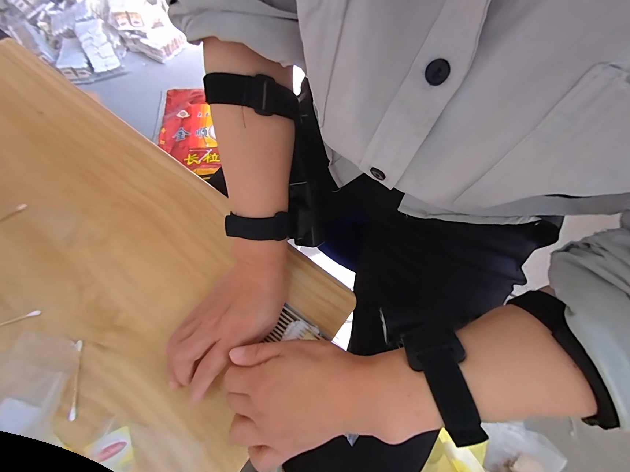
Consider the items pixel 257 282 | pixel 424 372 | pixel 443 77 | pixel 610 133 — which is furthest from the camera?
pixel 257 282

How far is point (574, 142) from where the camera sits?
0.11 metres

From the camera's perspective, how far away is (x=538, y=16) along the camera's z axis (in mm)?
106

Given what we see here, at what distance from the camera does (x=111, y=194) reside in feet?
1.20

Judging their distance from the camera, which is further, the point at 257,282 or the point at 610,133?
the point at 257,282

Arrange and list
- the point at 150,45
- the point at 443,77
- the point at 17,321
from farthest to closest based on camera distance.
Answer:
the point at 150,45
the point at 17,321
the point at 443,77

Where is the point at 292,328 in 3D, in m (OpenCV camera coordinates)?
(-0.024, 0.097, 0.281)

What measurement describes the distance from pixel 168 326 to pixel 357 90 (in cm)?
28.8

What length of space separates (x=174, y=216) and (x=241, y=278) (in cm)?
14.5

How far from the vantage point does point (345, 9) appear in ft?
0.42

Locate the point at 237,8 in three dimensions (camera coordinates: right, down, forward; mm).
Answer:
(-46, -135, 159)

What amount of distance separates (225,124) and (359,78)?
114mm

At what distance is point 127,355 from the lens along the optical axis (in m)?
0.28

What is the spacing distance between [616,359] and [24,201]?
1.958ft

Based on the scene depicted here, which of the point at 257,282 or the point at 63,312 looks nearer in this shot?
the point at 257,282

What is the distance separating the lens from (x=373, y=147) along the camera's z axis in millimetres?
176

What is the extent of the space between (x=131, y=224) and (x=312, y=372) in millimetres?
297

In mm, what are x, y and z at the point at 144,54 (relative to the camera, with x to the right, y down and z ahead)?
(-835, -889, 1307)

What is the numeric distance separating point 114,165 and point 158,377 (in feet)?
1.00

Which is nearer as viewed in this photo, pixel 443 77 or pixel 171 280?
pixel 443 77

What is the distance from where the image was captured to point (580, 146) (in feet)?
0.36

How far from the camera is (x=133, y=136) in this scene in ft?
1.32

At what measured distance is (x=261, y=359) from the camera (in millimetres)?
222
